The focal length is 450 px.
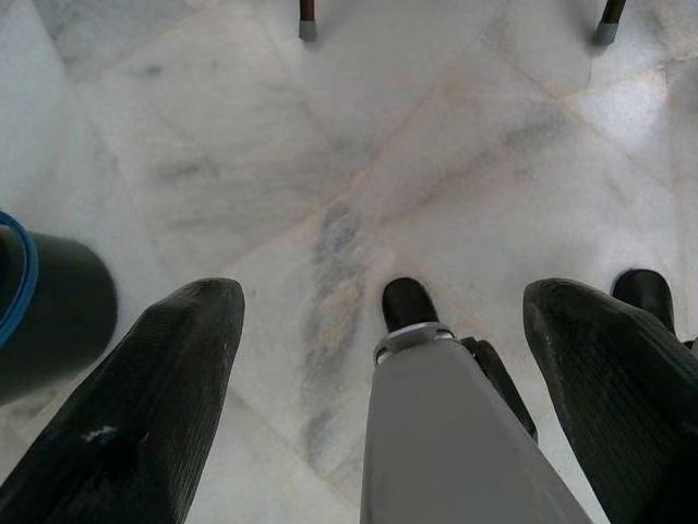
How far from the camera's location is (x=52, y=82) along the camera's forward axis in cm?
74.0

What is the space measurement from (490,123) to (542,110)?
7.5 centimetres

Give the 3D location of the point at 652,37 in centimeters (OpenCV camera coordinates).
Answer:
(41.8, -31.3, 61.6)

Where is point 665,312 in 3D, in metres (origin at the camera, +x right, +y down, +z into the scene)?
(0.412, 0.067, 0.582)

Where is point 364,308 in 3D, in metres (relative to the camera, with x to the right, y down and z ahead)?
(0.017, 0.068, 0.648)

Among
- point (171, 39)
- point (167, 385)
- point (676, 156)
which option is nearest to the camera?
point (167, 385)

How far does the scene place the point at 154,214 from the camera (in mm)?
705

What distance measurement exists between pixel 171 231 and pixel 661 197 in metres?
0.717

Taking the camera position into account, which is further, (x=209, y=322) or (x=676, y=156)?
(x=676, y=156)

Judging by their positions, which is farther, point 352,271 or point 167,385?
point 352,271

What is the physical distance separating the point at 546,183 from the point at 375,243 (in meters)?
0.256

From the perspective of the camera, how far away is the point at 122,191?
714 millimetres

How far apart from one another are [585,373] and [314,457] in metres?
0.647

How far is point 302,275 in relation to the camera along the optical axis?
66.3cm

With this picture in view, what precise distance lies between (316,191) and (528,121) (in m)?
0.321

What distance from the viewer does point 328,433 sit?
65.3cm

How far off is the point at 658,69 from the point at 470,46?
0.849ft

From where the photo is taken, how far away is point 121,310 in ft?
2.334

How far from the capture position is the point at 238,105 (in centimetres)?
69.0

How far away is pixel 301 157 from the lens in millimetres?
671

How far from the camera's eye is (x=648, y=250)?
603mm

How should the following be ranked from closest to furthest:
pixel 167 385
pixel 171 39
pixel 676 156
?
pixel 167 385, pixel 676 156, pixel 171 39

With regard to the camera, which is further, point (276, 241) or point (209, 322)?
point (276, 241)
